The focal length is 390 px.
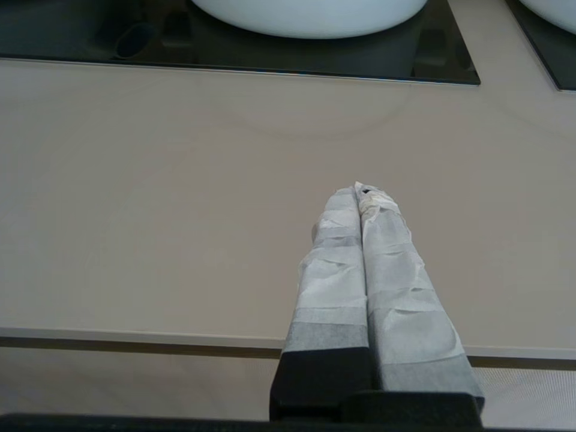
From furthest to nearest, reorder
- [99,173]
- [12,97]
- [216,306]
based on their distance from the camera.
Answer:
[12,97] → [99,173] → [216,306]

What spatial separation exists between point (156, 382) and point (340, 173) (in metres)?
0.176

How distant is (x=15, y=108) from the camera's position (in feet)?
1.111

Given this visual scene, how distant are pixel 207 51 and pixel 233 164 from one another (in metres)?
0.158

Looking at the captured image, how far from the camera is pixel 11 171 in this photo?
0.295 m

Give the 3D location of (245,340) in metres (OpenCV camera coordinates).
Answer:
(-0.022, 0.067, 0.210)

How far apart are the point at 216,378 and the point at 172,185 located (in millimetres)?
135

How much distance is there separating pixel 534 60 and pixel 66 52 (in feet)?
1.497

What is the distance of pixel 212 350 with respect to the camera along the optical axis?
0.210 meters

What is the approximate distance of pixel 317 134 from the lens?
12.04 inches

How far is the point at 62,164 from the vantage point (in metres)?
0.297

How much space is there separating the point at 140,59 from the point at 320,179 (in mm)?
224

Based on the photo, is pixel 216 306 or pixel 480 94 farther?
pixel 480 94

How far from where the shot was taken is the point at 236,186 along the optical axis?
0.277 metres

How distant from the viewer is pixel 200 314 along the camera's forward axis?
0.220 m

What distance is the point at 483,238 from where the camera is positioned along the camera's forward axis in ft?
0.786

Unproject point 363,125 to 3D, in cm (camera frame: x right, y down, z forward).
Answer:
(6.2, -7.4, 31.1)

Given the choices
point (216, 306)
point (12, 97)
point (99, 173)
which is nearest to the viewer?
point (216, 306)

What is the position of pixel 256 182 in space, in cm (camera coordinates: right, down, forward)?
(-2.1, -2.4, 27.8)

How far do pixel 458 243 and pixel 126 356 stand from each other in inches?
8.10

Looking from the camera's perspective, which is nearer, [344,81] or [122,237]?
[122,237]

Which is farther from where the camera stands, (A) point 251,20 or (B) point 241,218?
(A) point 251,20

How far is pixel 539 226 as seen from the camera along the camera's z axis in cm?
24.3
